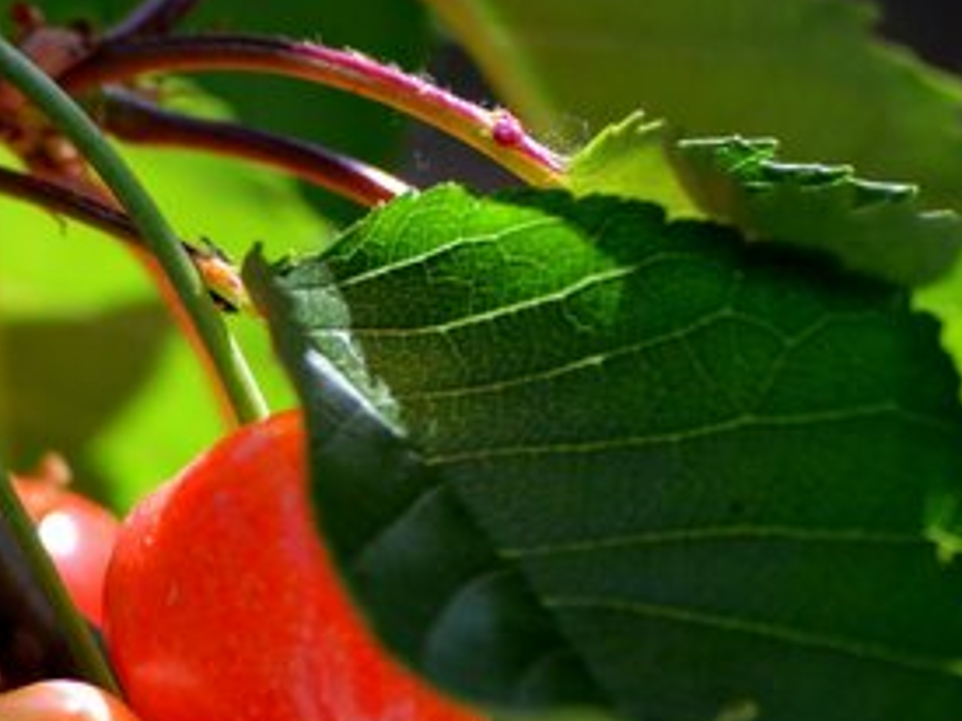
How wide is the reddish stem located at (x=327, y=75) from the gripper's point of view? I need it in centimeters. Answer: My estimate is 0.2 centimeters.
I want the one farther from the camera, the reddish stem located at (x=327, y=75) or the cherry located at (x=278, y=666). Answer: The reddish stem is deeper.
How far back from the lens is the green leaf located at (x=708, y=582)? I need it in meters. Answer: I'd estimate 0.217 meters.
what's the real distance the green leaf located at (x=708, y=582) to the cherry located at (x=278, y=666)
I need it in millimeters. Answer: Somewhere around 22 millimeters.
